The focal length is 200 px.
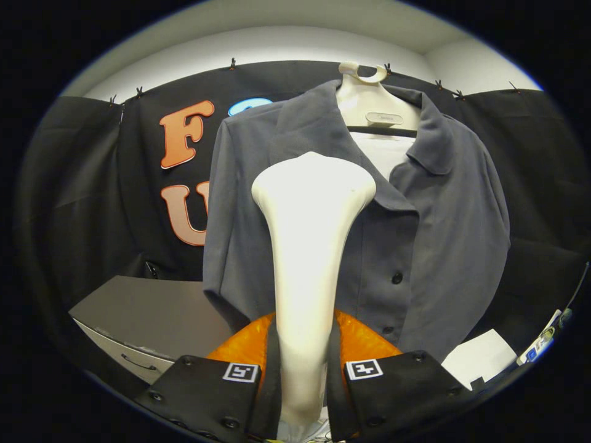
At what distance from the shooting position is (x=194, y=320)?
33.0 cm

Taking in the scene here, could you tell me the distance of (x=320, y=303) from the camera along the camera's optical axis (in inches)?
4.12

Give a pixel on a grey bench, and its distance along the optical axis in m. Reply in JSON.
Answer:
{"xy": [150, 311], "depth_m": 0.341}

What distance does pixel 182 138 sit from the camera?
754mm

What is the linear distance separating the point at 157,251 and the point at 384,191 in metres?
1.106

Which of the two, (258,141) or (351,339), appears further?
(258,141)

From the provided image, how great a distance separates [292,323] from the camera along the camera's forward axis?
0.099 m

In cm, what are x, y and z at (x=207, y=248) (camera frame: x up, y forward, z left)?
(-3.0, 18.3, 8.6)

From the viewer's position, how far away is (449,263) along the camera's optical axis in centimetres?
20.6

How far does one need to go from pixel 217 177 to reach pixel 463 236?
0.322m

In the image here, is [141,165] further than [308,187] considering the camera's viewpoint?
Yes

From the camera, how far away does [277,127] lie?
20.8 cm

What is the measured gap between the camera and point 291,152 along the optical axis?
197 mm

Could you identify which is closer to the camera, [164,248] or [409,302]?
[409,302]

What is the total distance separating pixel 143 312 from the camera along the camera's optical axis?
1.087 ft

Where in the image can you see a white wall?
[273, 46]

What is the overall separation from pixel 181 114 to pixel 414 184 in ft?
3.348

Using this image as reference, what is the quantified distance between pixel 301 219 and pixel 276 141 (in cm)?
13.4

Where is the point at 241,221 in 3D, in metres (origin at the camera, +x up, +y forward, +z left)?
(0.001, 0.203, 0.056)
